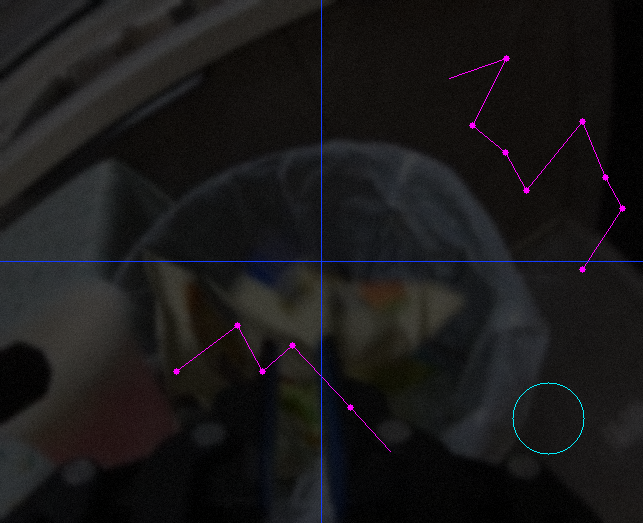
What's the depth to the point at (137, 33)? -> 76.4 centimetres
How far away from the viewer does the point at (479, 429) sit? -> 15.0 centimetres
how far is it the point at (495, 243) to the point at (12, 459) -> 31.3 centimetres
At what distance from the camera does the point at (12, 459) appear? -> 19.6 centimetres
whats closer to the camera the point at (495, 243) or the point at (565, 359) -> the point at (495, 243)
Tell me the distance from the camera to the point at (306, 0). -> 42.2 centimetres
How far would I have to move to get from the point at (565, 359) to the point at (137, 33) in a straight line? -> 118.0 centimetres
